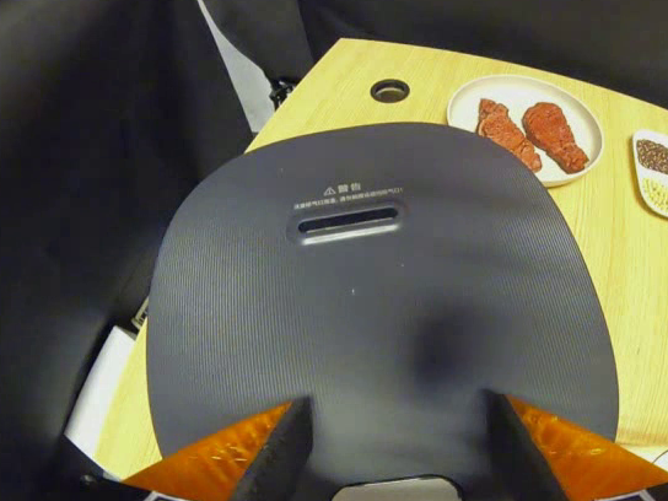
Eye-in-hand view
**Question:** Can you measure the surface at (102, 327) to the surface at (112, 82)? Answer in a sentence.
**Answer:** The direct distance between the surface at (102, 327) and the surface at (112, 82) works out to 630 mm.

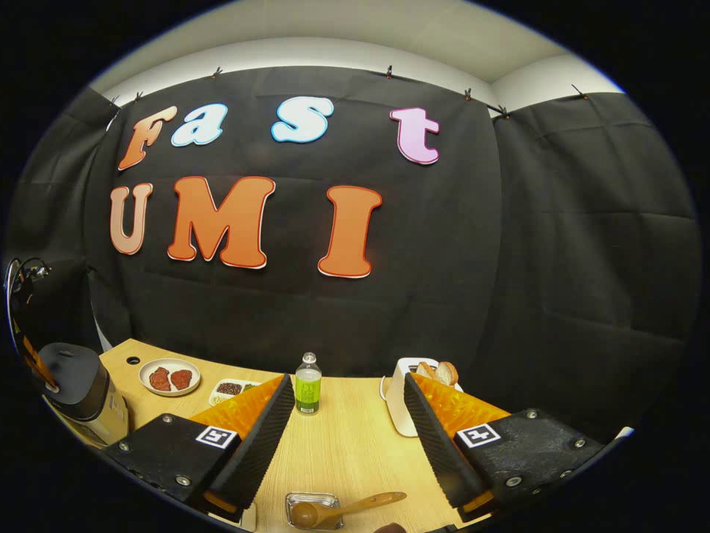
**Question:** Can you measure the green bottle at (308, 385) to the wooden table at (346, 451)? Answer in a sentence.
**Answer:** The direct distance between the green bottle at (308, 385) and the wooden table at (346, 451) works out to 211 mm.

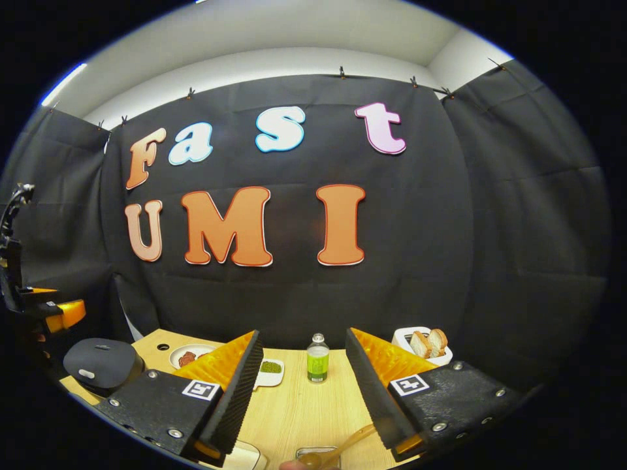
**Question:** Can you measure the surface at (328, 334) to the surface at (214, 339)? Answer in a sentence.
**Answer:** The direct distance between the surface at (328, 334) and the surface at (214, 339) works out to 520 mm.

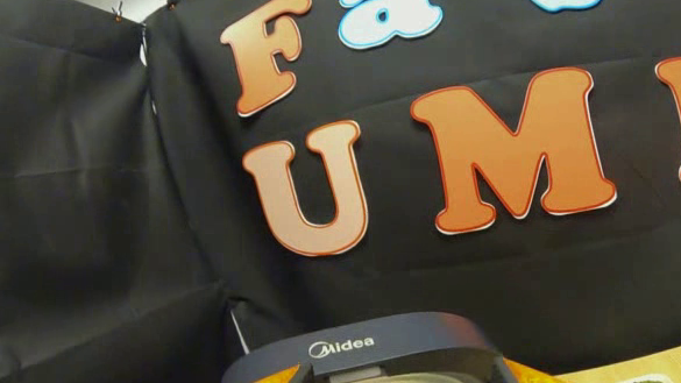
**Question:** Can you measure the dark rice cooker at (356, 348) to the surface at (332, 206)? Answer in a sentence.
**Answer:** The direct distance between the dark rice cooker at (356, 348) and the surface at (332, 206) works out to 657 mm.

